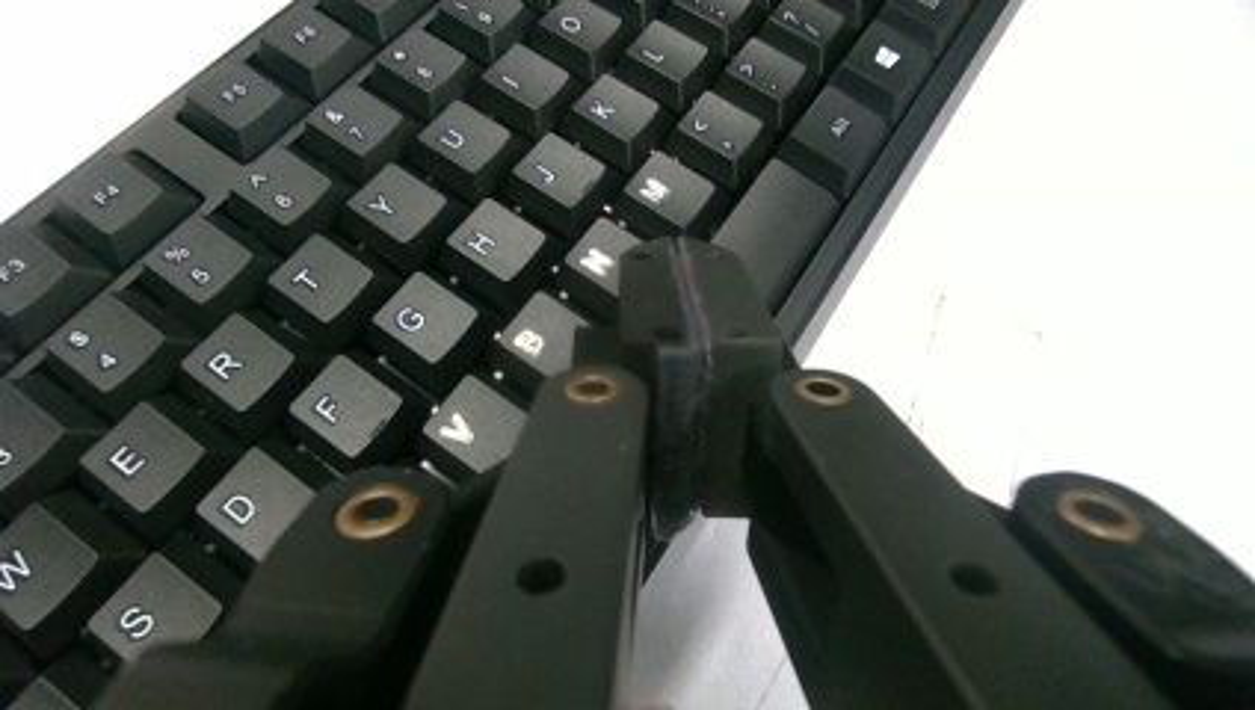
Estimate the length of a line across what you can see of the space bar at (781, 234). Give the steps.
True span ≈ 1.6 cm
Edge pixels: (741, 204), (810, 256)
Span in pixels = √((810 - 741)² + (256 - 204)²) = 86 px
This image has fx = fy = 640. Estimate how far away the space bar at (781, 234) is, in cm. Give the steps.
Distance from the camera = focal length × true span / span in pixels = 640 × 1.6 / 86 = 11.9 cm
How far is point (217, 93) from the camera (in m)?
0.122
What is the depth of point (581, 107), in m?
0.126
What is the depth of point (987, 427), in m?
0.129
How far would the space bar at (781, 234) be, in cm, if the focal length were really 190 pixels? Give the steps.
Distance from the camera = focal length × true span / span in pixels = 190 × 1.6 / 86 = 3.5 cm
